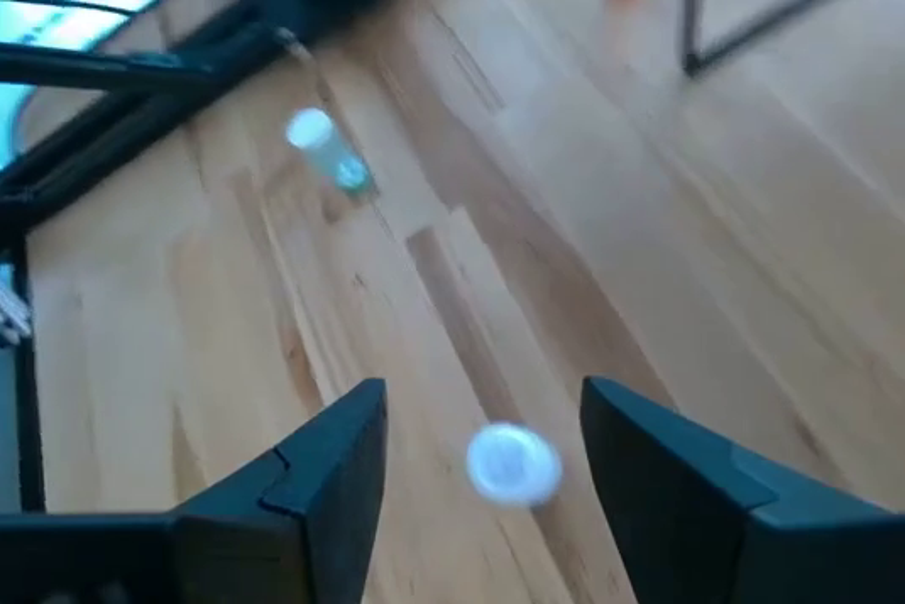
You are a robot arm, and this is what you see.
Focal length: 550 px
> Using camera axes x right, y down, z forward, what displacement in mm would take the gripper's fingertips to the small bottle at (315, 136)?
(-85, -121, 220)
